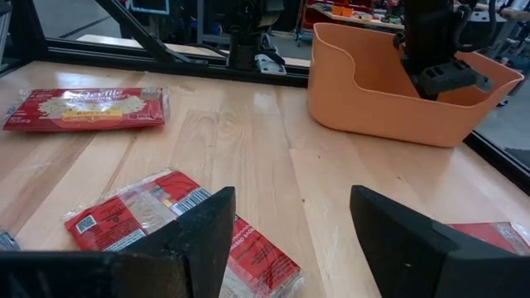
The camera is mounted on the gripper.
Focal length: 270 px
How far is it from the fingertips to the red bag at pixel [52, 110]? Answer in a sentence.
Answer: Measured from the fingertips, the red bag at pixel [52, 110] is 32.9 cm away.
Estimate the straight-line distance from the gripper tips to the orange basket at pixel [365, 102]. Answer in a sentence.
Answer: The separation between the fingertips and the orange basket at pixel [365, 102] measures 29.2 cm.
